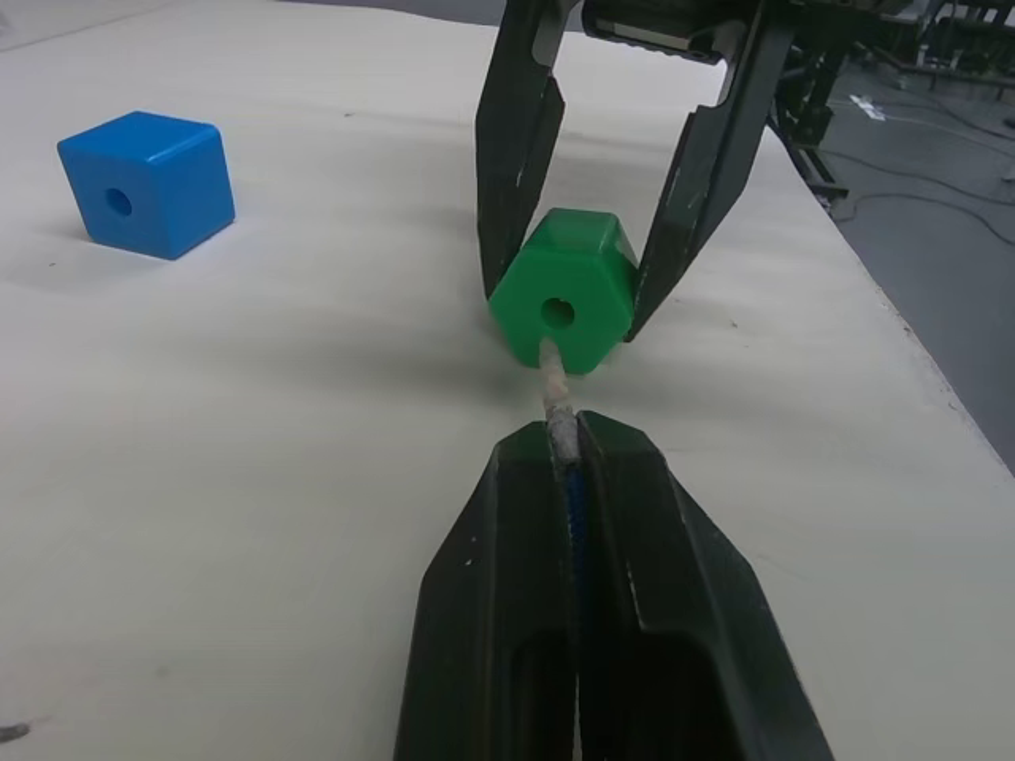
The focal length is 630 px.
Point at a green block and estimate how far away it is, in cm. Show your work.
Location: (562, 295)
Edges: (523, 364), (620, 223)
Size in the image = √((620 − 523)² + (364 − 223)²) = 171 px
Actual size ≈ 3.8 cm
Distance = focal length × actual size ÷ size in the image = 630 × 3.8 ÷ 171 = 14.0 cm
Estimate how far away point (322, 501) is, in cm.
11.2
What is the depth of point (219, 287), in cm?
16.4
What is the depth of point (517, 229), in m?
0.14
